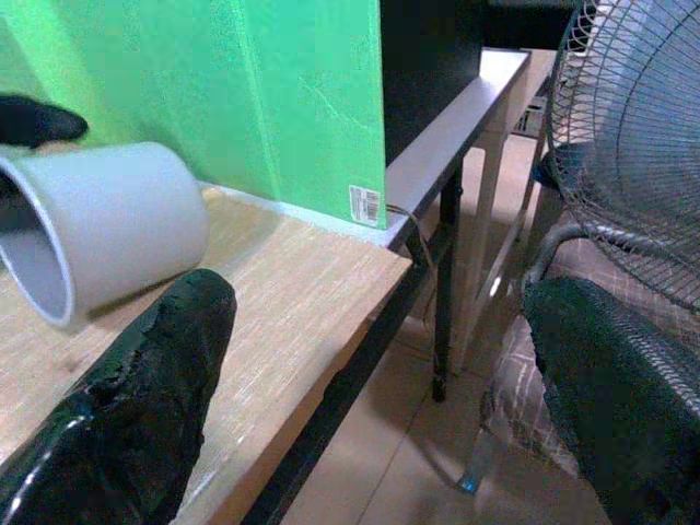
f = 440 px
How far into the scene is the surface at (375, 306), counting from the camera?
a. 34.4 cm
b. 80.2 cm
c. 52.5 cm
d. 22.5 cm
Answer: d
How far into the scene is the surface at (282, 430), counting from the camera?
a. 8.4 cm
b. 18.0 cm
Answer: b
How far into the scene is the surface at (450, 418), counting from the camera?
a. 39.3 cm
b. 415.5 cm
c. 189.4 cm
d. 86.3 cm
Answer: d
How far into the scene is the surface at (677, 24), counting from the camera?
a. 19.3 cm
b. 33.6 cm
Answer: b
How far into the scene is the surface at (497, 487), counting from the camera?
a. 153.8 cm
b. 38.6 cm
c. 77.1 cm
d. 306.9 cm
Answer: c
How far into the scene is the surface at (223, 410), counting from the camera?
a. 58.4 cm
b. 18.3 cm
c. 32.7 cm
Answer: b
